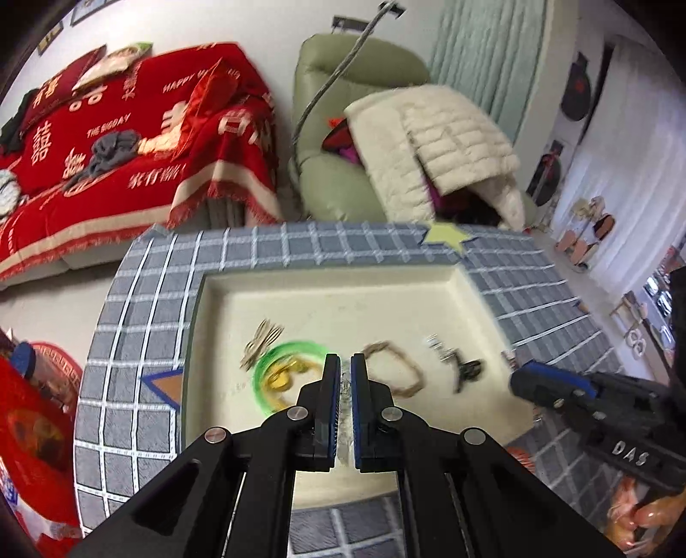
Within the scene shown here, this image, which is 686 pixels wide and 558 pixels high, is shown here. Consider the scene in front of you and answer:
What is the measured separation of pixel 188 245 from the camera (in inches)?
12.09

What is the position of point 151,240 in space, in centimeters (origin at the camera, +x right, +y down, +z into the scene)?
(-28.3, -7.7, 30.3)

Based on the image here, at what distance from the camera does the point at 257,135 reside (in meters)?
0.66

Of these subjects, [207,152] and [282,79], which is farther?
[282,79]

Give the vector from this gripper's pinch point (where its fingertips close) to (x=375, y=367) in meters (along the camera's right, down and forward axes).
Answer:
(0.026, 0.031, 0.100)

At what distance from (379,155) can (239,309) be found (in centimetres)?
56.1

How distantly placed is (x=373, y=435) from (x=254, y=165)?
80.9cm

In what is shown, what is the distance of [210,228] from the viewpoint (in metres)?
0.86

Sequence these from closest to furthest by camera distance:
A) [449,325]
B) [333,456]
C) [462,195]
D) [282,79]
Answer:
[333,456]
[449,325]
[462,195]
[282,79]

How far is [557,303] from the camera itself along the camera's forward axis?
34.8 cm

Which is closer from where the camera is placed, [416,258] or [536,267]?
[416,258]

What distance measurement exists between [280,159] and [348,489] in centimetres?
157.4

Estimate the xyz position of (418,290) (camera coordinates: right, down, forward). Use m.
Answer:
(0.087, -0.004, 0.311)

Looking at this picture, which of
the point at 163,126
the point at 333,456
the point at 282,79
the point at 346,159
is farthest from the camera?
the point at 282,79

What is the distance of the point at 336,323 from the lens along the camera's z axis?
0.854ft

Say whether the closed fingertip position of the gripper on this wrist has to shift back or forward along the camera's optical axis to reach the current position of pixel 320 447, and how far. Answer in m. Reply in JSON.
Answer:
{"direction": "back", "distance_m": 0.061}

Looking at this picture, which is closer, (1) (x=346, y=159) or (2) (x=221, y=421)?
(2) (x=221, y=421)

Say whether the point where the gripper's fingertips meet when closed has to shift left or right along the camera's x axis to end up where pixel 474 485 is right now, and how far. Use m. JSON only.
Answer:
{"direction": "right", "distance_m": 0.033}

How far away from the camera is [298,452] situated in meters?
0.07

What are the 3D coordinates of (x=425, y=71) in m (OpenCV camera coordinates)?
(0.418, -1.164, 0.978)

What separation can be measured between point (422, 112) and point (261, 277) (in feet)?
2.06

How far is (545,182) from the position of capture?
1478 millimetres

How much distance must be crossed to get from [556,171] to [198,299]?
2.42m

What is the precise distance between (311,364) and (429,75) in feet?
4.99

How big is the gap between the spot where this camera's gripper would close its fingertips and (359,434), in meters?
0.06

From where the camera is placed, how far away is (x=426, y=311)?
0.29m

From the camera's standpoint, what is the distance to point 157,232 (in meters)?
0.33
